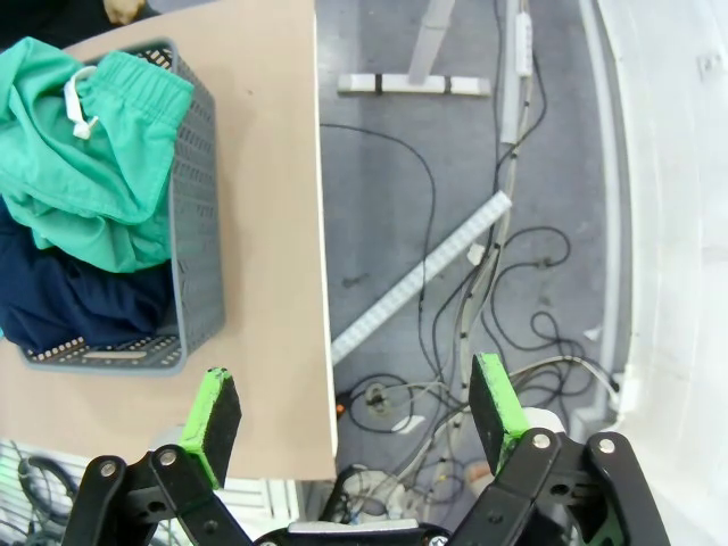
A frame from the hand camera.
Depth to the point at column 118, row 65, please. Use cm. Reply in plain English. Approximately 28.0 cm.
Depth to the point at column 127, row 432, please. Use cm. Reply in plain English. Approximately 46.2 cm.
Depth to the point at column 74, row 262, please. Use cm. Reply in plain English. Approximately 34.5 cm.
